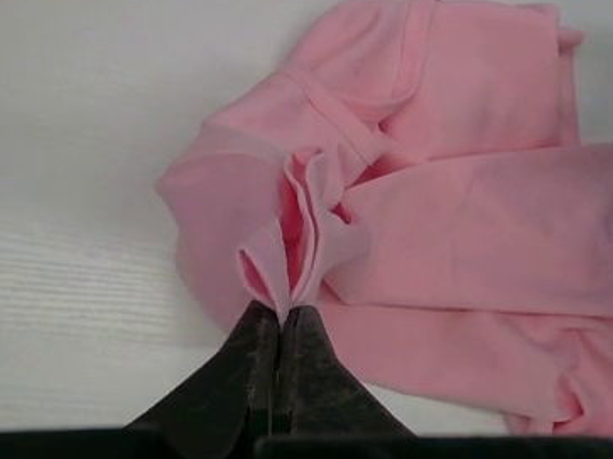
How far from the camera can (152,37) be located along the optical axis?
1.306ft

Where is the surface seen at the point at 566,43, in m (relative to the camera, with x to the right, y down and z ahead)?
(0.173, -0.124, 0.439)

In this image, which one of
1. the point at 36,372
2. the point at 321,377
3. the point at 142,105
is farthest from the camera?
the point at 142,105

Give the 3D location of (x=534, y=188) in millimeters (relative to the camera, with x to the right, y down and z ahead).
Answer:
(139, -25, 402)

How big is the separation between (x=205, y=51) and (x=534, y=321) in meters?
0.255

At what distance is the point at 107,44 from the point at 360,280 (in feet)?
0.667

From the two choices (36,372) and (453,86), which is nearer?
(36,372)

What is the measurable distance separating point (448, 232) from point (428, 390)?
3.66 inches

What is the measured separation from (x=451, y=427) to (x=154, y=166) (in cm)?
23.1

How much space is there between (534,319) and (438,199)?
0.301ft

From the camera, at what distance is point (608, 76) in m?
0.456

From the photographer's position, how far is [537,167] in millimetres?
406

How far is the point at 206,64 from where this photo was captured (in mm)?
401

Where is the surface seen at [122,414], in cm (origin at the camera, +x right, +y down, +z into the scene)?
(-9.9, 9.9, 35.3)

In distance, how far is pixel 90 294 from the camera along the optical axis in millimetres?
363

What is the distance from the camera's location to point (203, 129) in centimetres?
33.7

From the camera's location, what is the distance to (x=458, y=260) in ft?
1.256

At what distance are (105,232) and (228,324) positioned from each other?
8.7 cm

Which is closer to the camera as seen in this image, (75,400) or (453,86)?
(75,400)

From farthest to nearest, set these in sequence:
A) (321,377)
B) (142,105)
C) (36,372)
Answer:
(142,105) → (36,372) → (321,377)

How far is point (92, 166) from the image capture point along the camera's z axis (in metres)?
0.376

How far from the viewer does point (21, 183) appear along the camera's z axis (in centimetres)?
36.7
